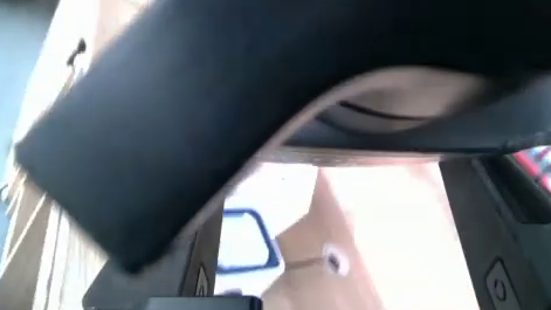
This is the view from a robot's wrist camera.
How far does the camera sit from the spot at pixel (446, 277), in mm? 513
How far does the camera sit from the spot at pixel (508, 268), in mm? 80
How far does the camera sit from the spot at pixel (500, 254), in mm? 83
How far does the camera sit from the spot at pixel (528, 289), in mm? 73
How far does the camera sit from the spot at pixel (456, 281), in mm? 500
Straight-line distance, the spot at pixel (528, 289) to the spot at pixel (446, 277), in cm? 49.6
